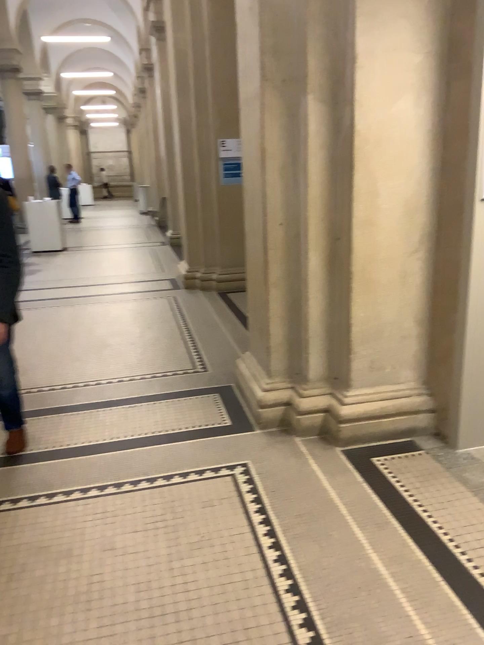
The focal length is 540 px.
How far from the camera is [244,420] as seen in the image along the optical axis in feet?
10.8

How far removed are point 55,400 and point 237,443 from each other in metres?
1.42

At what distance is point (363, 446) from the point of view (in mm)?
2914

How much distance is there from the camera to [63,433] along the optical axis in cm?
321

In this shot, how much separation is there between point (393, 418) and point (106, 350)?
2.59 m

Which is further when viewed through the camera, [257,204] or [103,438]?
[103,438]

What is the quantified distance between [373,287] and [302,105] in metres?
0.99

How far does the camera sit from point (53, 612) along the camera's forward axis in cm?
190

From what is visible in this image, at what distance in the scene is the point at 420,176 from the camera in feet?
8.90

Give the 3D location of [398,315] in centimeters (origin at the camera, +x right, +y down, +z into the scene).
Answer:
(84, -3, 289)

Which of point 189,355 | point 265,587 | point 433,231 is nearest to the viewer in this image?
point 265,587

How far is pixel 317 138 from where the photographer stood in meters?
2.70

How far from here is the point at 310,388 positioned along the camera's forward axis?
3064mm

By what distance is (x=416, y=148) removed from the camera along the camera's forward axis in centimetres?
267

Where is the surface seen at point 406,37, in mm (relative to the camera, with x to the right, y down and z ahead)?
(757, -1316, 2500)

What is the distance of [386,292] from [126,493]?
166cm

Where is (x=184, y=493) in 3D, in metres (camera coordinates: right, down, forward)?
(-0.28, 0.83, 2.56)

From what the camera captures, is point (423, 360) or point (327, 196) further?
point (423, 360)

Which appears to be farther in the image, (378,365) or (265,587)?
(378,365)

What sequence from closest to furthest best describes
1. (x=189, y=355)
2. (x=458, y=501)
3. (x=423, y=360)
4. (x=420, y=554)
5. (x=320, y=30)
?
(x=420, y=554) < (x=458, y=501) < (x=320, y=30) < (x=423, y=360) < (x=189, y=355)

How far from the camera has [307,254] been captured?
2.87 m

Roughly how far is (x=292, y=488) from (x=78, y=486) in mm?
1055

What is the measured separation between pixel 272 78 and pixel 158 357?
7.87ft
